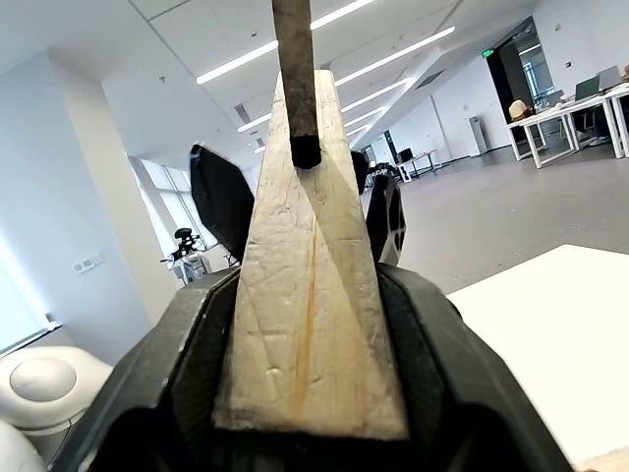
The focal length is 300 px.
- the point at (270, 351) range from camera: 0.068 metres
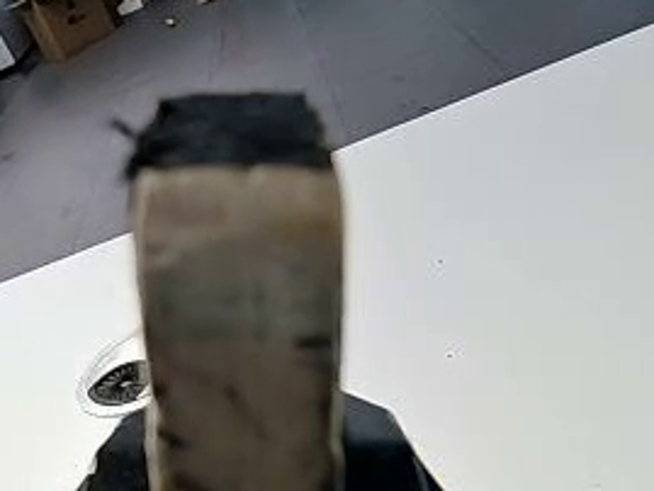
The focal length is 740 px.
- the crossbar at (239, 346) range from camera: 0.053 metres
